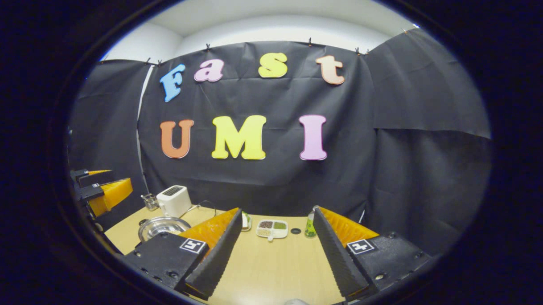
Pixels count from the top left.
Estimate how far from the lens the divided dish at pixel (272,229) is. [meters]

approx. 0.642 m

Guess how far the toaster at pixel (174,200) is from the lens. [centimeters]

approx. 63.5 cm

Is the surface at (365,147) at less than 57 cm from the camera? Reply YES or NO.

NO

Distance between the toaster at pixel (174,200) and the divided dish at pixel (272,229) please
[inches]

approx. 22.7 in

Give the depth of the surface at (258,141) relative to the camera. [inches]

approx. 35.2 in

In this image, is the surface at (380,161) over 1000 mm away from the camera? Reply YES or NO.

NO

